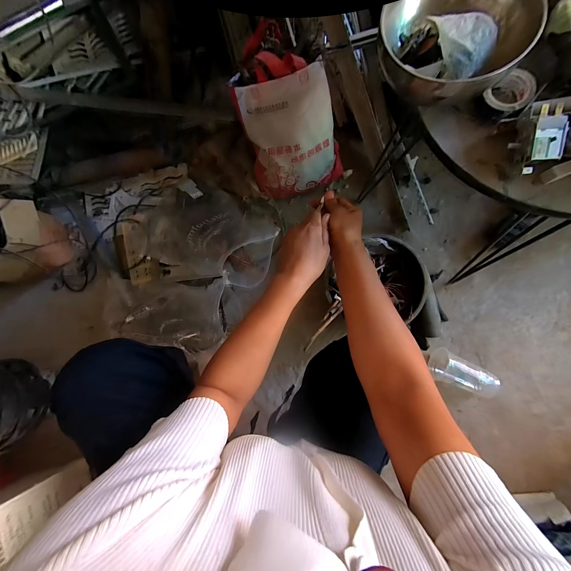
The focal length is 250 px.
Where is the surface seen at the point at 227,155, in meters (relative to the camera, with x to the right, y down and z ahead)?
(-0.189, -0.424, 0.826)

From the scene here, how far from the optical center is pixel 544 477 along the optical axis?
0.635m

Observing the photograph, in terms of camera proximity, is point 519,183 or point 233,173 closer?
point 519,183

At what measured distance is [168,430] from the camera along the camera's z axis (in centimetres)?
23.2

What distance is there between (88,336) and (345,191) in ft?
3.287

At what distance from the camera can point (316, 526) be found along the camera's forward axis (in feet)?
0.597

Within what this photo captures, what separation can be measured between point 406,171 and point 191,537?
82.9 centimetres

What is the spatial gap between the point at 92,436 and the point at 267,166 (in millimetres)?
670

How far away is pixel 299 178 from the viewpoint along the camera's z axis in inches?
27.08

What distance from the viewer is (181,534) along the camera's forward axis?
0.153 meters

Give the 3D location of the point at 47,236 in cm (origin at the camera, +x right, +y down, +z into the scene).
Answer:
(-76.7, -15.7, 81.5)

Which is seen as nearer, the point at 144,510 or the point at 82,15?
the point at 144,510

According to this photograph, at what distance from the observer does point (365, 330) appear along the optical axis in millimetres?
344

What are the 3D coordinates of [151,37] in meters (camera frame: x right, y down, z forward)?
(-0.397, -0.734, 0.746)

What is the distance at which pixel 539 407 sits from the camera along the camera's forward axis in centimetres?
64.0

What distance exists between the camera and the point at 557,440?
0.630m

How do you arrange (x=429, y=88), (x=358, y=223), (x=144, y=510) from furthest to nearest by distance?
(x=358, y=223) > (x=429, y=88) > (x=144, y=510)

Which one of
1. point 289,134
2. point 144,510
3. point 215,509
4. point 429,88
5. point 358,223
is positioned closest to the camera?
point 144,510

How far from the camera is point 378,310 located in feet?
1.142

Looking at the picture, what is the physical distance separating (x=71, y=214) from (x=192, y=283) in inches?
21.12

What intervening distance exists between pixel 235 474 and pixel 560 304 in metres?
0.877

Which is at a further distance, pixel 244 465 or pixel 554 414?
pixel 554 414
